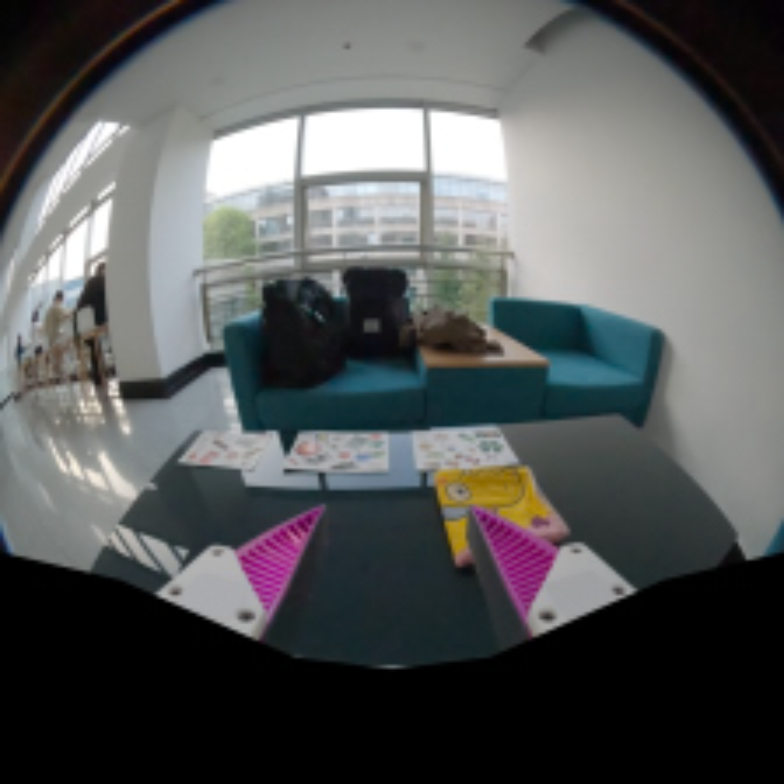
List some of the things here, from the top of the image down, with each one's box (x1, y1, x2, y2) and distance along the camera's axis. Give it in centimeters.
black backpack: [343, 266, 410, 357]; 136.7 cm
black backpack: [262, 276, 346, 388]; 98.3 cm
teal sofa: [490, 298, 662, 427]; 131.9 cm
brown bag: [413, 304, 504, 354]; 106.9 cm
teal sofa: [224, 312, 546, 430]; 101.6 cm
white sticker sheet: [413, 427, 518, 472]; 63.3 cm
white sticker sheet: [284, 430, 388, 472]; 62.8 cm
white sticker sheet: [178, 430, 273, 469]; 61.4 cm
yellow cartoon pouch: [434, 466, 570, 567]; 46.0 cm

